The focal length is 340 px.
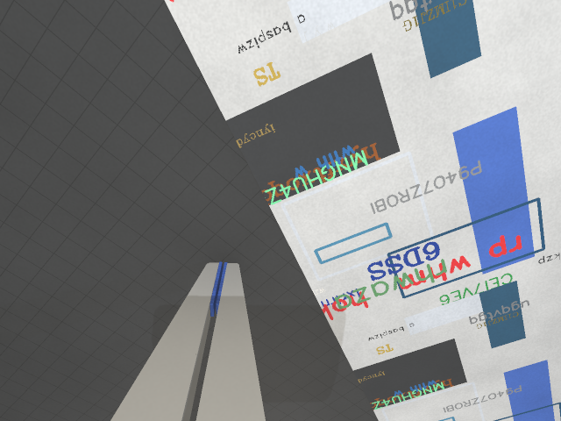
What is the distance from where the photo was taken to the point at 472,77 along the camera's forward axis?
9.2cm

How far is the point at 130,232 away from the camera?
11.0 centimetres

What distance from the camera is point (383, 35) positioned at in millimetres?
87

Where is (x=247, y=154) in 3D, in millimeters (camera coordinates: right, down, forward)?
(-10, -16, 100)

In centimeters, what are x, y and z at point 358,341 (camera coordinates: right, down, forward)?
(3.1, 5.1, 13.5)

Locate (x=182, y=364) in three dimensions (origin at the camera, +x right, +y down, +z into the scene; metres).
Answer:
(-0.022, 0.035, 0.077)

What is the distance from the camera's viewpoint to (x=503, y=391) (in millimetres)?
151

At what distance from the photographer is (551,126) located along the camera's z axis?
0.324ft

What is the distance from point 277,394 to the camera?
14.8cm

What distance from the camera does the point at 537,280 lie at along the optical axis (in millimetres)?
124

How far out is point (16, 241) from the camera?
11.0 cm

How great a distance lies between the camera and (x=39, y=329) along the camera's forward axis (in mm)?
127

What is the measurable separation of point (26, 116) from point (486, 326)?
17.0 cm
